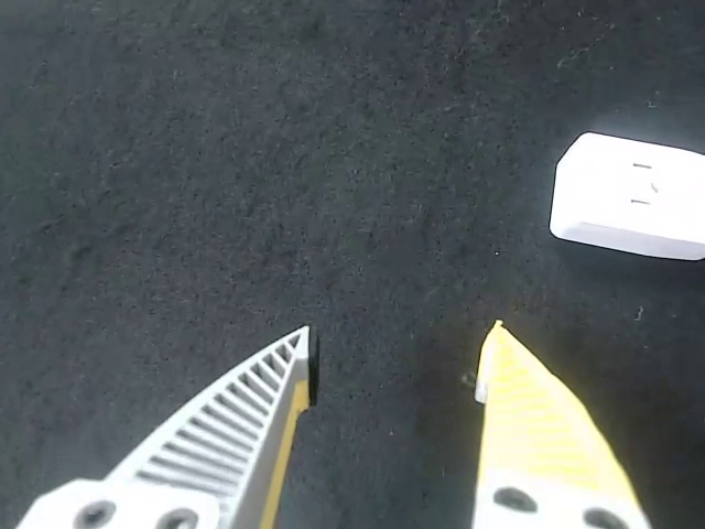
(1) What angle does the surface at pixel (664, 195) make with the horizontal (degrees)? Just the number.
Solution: 11
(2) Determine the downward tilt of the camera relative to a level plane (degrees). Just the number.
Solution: 73
